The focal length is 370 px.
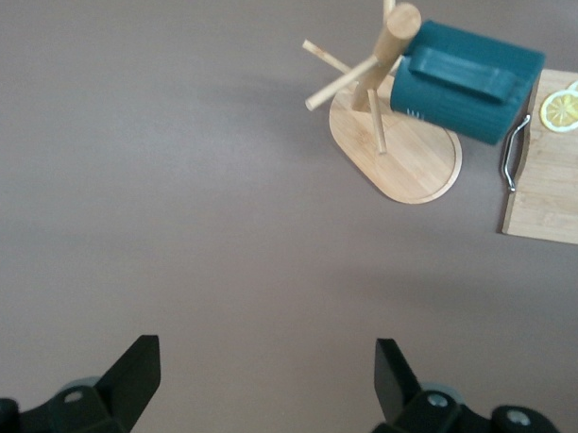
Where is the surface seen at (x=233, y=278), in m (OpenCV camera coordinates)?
(-0.088, 0.100, 0.587)

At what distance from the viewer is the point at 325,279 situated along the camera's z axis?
1.893ft

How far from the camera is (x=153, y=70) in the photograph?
0.564 m

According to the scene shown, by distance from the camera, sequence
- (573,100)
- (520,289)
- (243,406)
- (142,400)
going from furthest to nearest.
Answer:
(243,406) → (520,289) → (573,100) → (142,400)

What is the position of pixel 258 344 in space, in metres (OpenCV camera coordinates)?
(-0.050, 0.210, 0.595)

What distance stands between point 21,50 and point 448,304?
77.7cm

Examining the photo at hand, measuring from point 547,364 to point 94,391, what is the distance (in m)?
0.674

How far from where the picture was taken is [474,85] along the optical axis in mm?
266

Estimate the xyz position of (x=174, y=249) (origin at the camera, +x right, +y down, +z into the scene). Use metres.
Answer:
(-0.185, 0.053, 0.589)

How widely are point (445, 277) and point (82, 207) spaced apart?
589 mm

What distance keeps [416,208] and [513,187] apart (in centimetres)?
14.1

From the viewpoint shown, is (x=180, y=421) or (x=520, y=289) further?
(x=180, y=421)

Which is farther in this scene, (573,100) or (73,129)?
(73,129)

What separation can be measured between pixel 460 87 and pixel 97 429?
296 millimetres

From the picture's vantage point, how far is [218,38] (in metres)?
0.552

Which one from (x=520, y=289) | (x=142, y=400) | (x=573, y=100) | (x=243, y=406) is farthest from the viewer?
(x=243, y=406)

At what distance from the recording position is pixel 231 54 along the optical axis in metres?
0.553

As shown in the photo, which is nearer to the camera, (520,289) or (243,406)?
(520,289)

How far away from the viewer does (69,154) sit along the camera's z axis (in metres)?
0.586

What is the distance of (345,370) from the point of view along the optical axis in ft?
1.933

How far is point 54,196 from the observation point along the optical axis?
595mm

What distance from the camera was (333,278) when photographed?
1.889 ft

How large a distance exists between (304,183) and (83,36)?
0.410 meters
